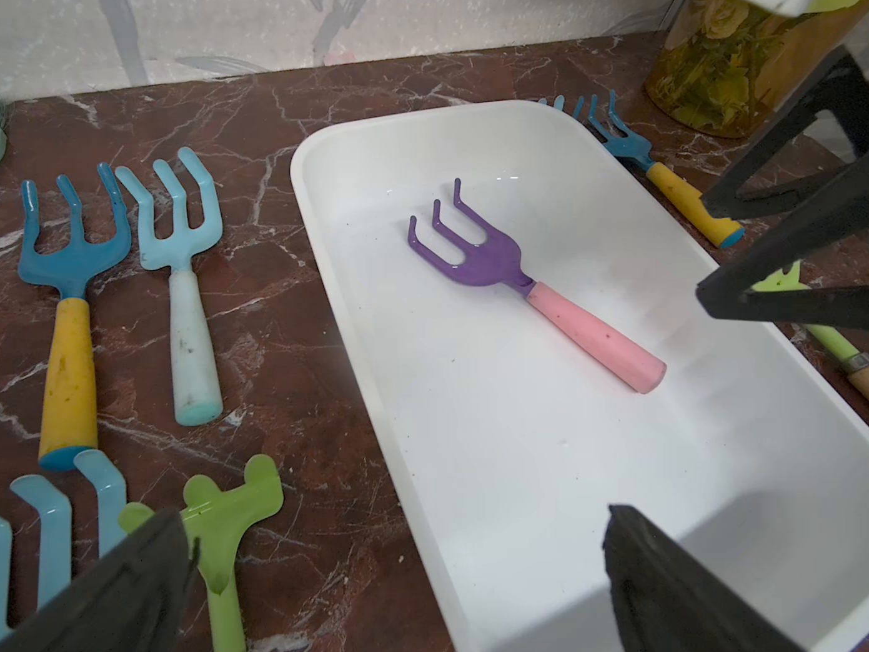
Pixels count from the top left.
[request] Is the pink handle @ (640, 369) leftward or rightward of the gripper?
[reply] Right.
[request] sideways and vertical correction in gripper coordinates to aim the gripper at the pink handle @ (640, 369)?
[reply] Right 166 millimeters / down 85 millimeters.
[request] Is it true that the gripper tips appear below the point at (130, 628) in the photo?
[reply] No.
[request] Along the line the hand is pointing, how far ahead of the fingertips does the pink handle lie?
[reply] 168 millimeters.
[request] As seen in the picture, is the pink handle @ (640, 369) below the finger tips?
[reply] No.
